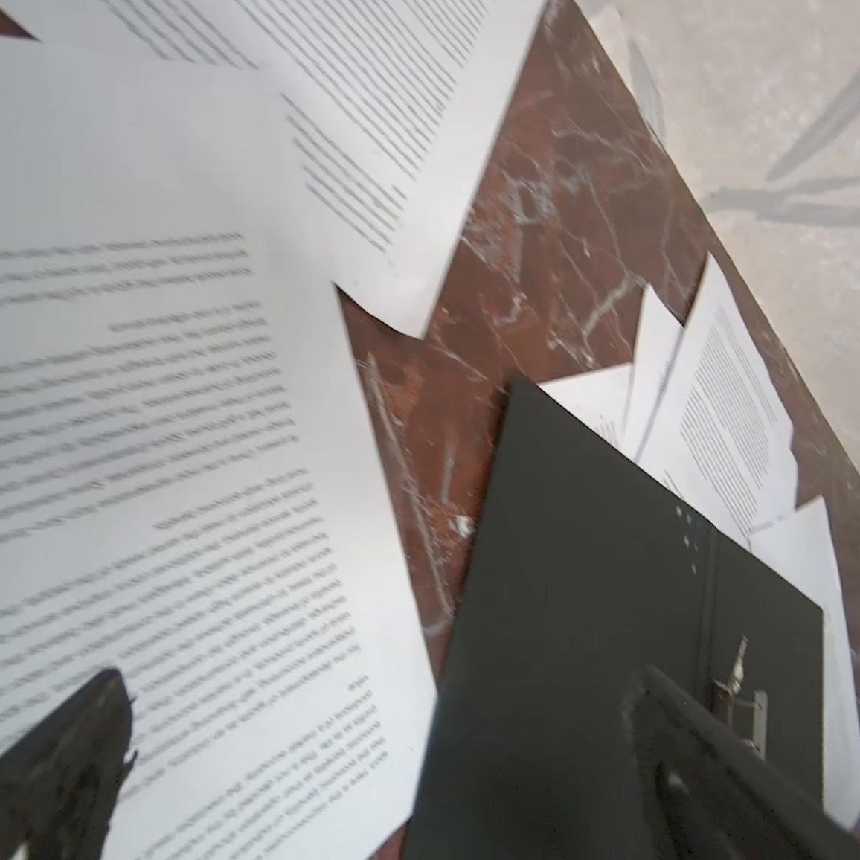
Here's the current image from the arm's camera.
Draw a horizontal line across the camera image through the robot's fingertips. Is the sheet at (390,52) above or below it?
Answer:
In the camera image, the sheet at (390,52) is above the robot's fingertips.
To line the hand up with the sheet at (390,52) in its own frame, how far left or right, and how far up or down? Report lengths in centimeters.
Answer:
The alignment correction needed for the sheet at (390,52) in gripper coordinates is 1.1 centimeters right and 12.6 centimeters up.
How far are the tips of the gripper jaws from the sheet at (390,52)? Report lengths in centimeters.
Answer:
The sheet at (390,52) sits 27.0 centimeters from the gripper's fingertips.
